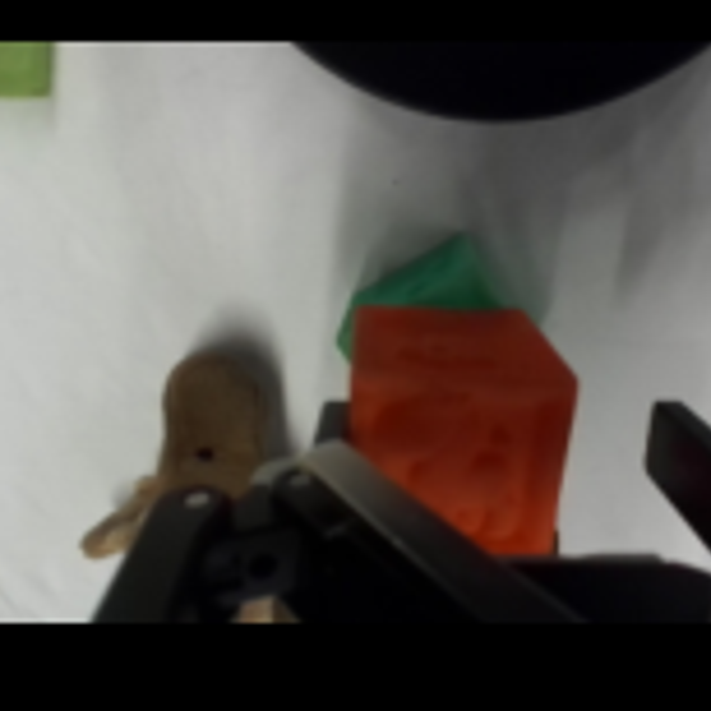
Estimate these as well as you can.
Is the green cube at (x=431, y=274) more distant from the camera than 300 mm? No
Is the red cube at (x=459, y=422) more distant from the camera than 200 mm? No
Is the surface at (x=48, y=307) more distant from the camera than 600 mm? No
Is the surface at (x=357, y=491) more distant from the camera than 44 mm? Yes
Is the surface at (x=676, y=233) more distant from the camera than 100 mm? Yes
Is the surface at (x=680, y=528) more distant from the camera than 200 mm? Yes
Distance of the surface at (x=6, y=196) from camera < 430 mm? Yes
the depth at the surface at (x=57, y=196), in mm? 227
